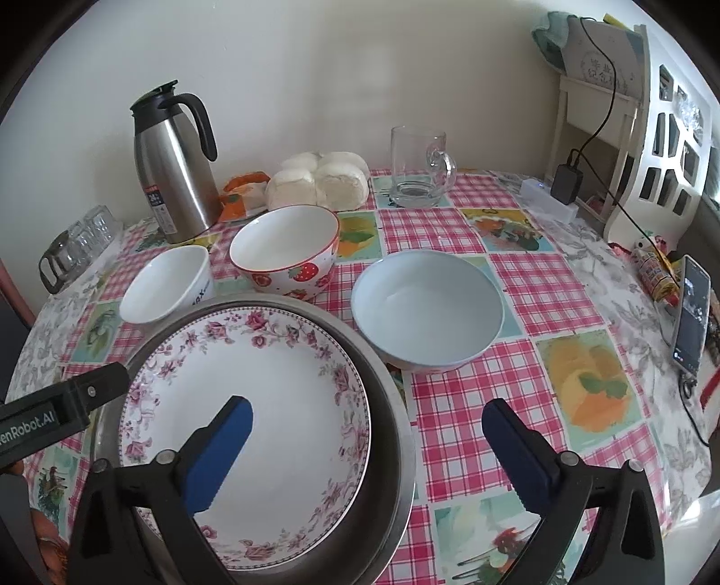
pixel of the checked oilcloth table - (517, 269)
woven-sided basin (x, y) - Woven-sided basin not visible.
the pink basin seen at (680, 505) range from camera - Can't see any pink basin.
camera range to the surface at (227, 168) - 49 cm.
steel basin in frame - Yes.
nearest pick (the surface at (574, 334), the surface at (161, 185)) - The surface at (574, 334).
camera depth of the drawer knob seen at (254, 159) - Not in this picture.
